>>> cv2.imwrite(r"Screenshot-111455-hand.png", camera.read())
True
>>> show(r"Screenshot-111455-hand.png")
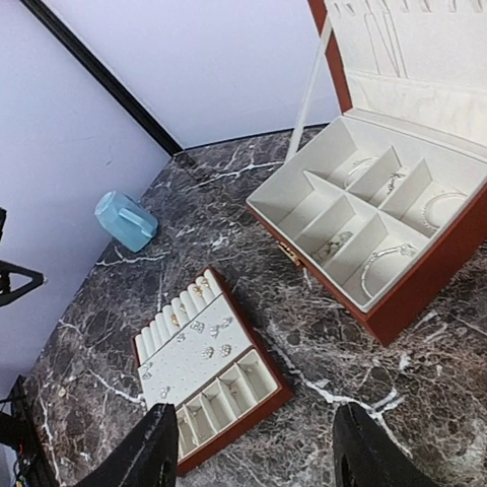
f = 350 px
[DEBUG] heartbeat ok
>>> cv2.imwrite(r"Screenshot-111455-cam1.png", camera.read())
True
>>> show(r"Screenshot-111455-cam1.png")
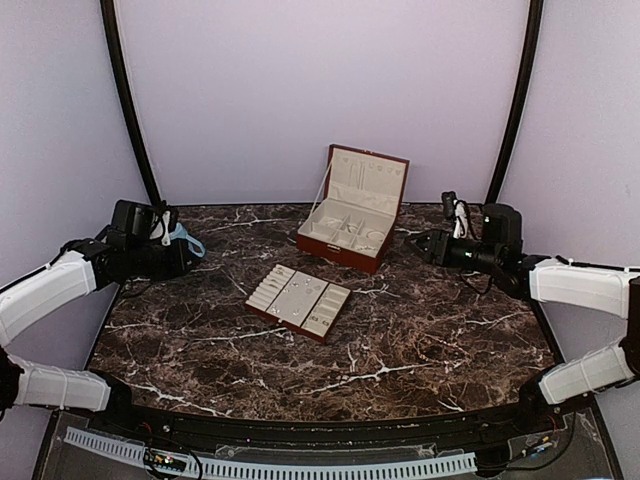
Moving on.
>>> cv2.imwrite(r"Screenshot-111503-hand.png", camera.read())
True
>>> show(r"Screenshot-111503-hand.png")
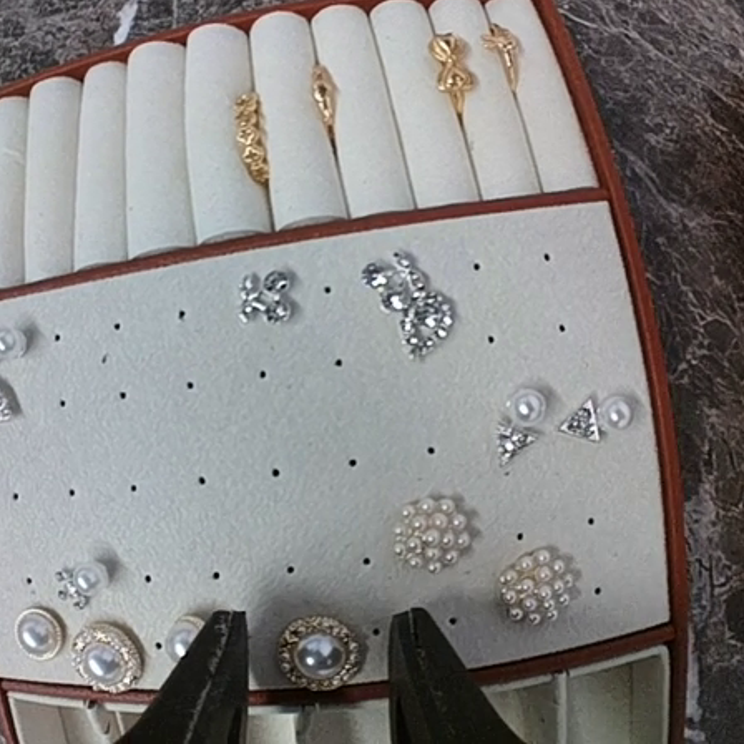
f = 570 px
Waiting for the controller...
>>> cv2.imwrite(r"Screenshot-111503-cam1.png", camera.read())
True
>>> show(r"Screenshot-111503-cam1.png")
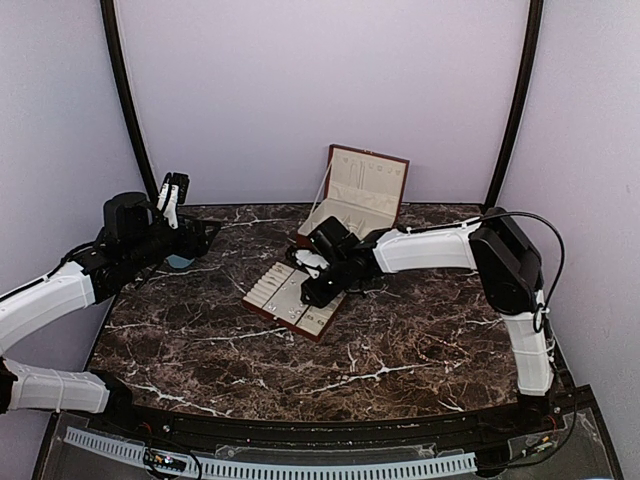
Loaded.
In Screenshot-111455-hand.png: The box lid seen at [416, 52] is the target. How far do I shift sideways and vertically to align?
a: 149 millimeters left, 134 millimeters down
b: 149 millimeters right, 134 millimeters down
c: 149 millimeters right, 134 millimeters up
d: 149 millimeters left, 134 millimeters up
c

